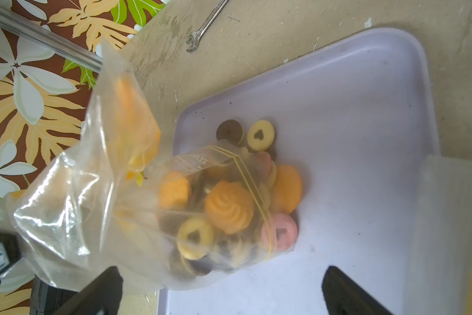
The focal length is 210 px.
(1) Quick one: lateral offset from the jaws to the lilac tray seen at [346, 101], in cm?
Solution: It comes to 10.1 cm to the right.
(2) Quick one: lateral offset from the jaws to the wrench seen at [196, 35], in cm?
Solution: It comes to 4.2 cm to the left.
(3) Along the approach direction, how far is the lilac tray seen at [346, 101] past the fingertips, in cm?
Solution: Roughly 11.0 cm ahead of the tips.
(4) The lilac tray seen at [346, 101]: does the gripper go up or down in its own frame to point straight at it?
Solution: Move the gripper up.
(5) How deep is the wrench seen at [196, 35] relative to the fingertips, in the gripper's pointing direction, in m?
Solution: 0.320 m more.
